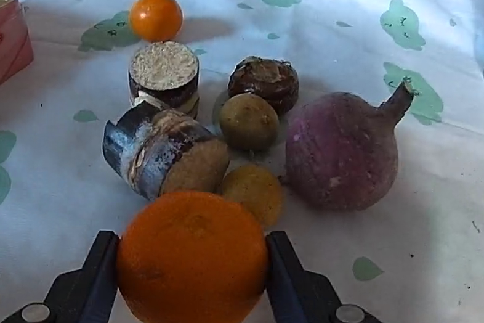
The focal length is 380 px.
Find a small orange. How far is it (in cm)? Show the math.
Location: (156, 16)
Edge pixels: (129, 17), (183, 17)
Span in the image = 183 - 129 = 54 px
Actual span ≈ 3.7 cm
Distance = focal length · actual span / span in the image = 380 · 3.7 / 54 = 26.0 cm
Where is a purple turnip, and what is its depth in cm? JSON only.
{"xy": [343, 153], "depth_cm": 13.3}
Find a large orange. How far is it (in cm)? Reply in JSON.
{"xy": [193, 264], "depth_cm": 9.6}
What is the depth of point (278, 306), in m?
0.10
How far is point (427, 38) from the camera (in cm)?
28.7
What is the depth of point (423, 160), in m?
0.18
